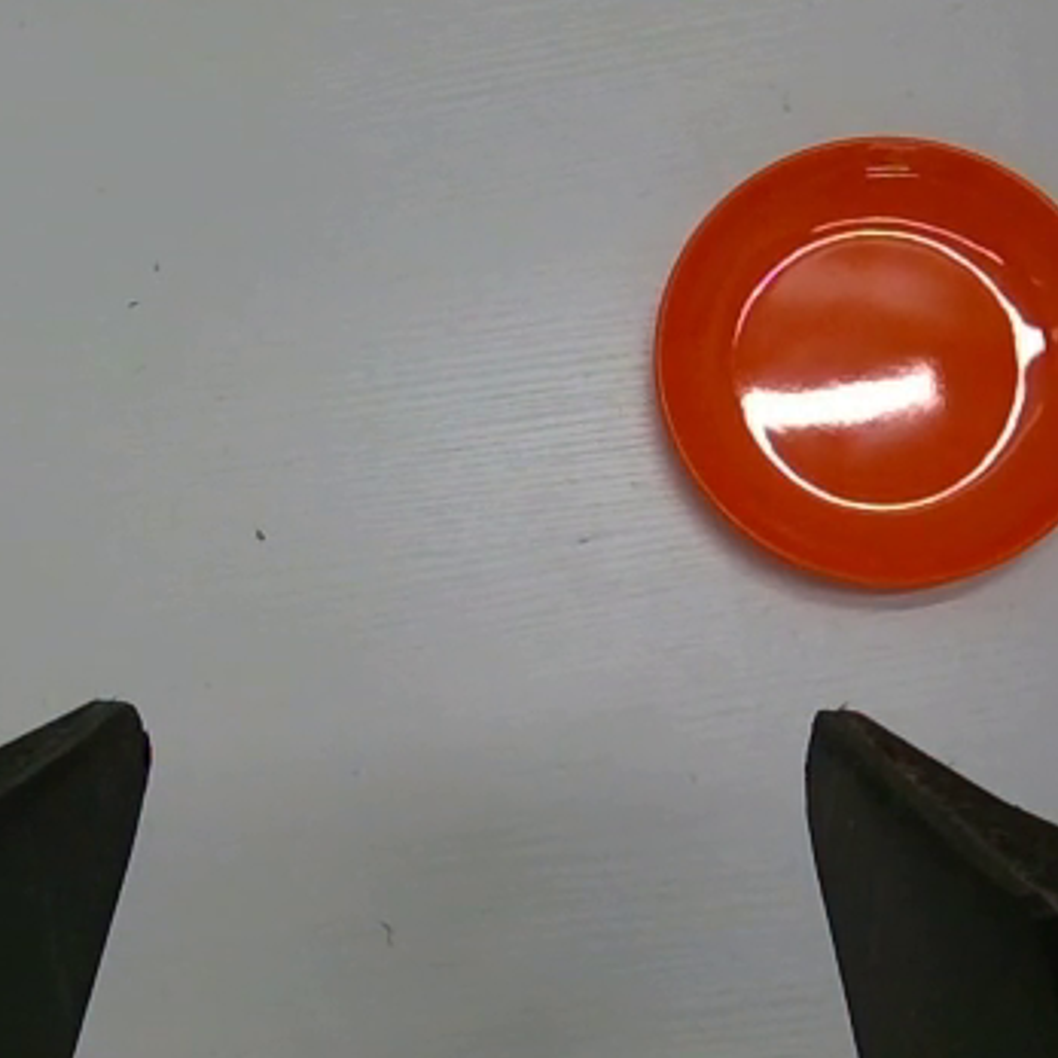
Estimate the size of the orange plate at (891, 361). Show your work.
Physical size ≈ 14.9 cm
Opposite edges: (728, 198), (1054, 523)
Size in pixels = √((1054 - 728)² + (523 - 198)²) = 460 px
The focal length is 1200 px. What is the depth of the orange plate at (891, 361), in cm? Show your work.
Depth = focal length × physical size / size in pixels = 1200 × 14.9 / 460 = 38.9 cm
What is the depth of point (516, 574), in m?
0.400
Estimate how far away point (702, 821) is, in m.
0.386
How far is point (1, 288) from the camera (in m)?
0.425
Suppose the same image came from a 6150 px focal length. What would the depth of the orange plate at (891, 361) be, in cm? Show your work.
Depth = focal length × physical size / size in pixels = 6150 × 14.9 / 460 = 199.2 cm
